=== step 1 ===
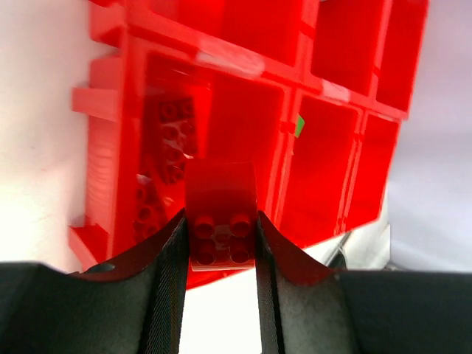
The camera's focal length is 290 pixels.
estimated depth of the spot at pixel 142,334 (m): 0.068
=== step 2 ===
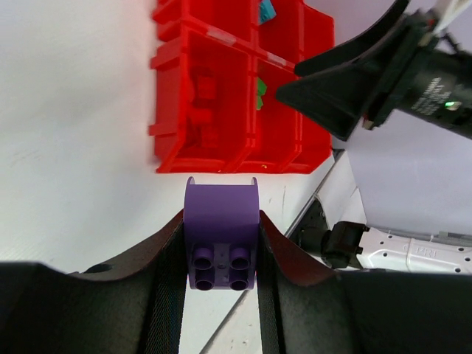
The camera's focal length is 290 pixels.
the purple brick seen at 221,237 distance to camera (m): 0.125
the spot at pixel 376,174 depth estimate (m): 0.779
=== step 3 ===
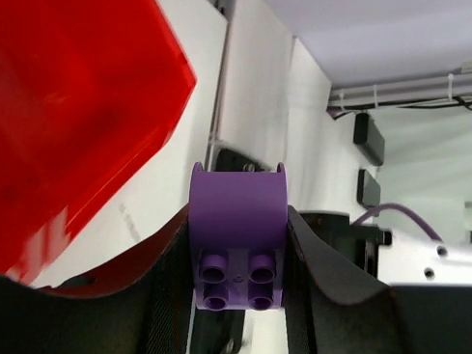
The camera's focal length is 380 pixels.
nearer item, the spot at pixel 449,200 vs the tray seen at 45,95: tray seen at 45,95
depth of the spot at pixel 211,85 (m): 0.366
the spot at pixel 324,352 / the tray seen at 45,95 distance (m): 0.223
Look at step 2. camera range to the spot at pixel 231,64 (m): 0.423
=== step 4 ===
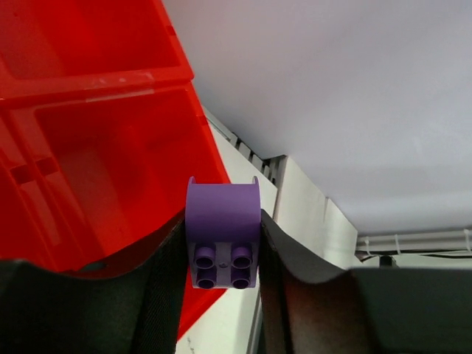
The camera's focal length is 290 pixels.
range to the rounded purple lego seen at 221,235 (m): 0.121
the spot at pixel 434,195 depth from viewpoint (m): 0.440
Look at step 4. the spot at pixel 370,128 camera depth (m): 0.350
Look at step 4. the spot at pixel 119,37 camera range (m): 0.208
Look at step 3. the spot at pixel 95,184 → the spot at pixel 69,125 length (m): 0.053
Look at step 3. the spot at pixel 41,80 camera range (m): 0.225
